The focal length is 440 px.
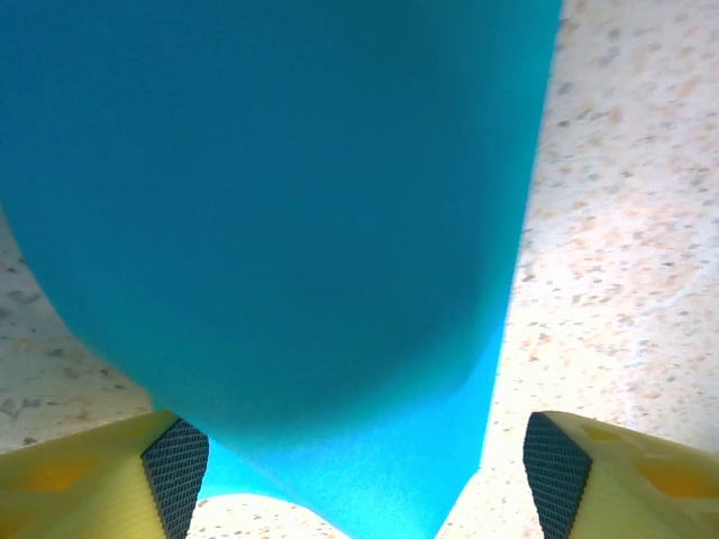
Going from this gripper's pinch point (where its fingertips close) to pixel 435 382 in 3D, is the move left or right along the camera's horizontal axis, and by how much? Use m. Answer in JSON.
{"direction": "right", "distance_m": 0.021}

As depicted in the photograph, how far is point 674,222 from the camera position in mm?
140

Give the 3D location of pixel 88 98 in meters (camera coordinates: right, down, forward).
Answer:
(-0.040, -0.025, 0.063)

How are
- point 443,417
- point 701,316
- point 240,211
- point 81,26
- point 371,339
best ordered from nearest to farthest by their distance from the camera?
point 81,26 → point 240,211 → point 371,339 → point 443,417 → point 701,316

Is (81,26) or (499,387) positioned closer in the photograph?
(81,26)

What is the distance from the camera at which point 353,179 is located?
0.283ft

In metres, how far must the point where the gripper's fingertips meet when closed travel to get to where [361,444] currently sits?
0.038

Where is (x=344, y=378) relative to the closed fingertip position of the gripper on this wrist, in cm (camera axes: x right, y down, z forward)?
(-0.5, -0.6, 1.9)

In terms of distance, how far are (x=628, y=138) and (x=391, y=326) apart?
0.079 m

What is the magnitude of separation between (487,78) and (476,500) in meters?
0.164

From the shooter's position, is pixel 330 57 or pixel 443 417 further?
pixel 443 417

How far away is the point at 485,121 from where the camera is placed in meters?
0.092

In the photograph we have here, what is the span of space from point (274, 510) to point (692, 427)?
0.244 metres

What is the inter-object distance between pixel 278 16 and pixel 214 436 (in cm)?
9.0

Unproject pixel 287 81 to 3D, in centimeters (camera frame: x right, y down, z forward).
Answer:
(-1.2, -3.1, 7.3)

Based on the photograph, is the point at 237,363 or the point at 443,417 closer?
the point at 237,363

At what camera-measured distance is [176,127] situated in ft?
0.229

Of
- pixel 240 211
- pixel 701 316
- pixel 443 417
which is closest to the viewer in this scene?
pixel 240 211

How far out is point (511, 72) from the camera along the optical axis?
0.089 metres

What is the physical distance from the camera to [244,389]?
0.330ft

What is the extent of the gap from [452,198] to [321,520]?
4.40 inches

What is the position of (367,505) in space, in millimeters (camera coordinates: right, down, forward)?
(3, 79, 145)

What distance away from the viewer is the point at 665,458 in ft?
0.225

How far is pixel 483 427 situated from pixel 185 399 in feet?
0.335

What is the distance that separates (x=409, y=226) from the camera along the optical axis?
0.097 m

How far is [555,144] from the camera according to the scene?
0.341 ft

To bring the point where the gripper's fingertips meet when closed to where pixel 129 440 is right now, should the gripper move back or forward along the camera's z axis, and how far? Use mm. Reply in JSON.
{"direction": "back", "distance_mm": 20}
